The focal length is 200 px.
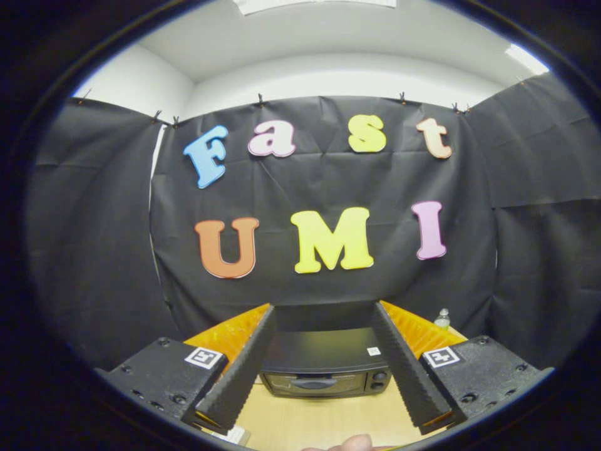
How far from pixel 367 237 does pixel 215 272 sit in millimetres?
710

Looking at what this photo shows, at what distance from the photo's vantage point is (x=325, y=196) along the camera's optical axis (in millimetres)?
896

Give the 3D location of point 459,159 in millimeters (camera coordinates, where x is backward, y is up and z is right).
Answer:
(-828, 441, 862)

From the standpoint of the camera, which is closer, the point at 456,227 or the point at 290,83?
the point at 456,227

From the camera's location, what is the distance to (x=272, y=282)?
847mm

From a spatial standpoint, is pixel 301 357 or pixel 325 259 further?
pixel 325 259

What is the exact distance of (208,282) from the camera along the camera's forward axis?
85.9cm

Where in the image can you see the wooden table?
[320, 423]

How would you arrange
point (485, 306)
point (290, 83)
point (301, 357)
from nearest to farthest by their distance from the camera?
point (301, 357) → point (485, 306) → point (290, 83)

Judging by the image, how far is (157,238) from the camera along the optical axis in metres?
0.880

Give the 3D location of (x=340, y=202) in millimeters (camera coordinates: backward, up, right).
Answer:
(-890, 117, 176)

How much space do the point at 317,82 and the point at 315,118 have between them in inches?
16.93

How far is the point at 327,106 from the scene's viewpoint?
0.965 meters

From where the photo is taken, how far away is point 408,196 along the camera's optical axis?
0.862m

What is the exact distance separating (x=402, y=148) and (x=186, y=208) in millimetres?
1155

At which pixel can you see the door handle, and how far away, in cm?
(315, 383), 32.6 cm

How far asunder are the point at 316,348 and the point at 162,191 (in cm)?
109.8

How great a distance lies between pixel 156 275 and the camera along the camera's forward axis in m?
0.848

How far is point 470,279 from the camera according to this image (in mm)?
742
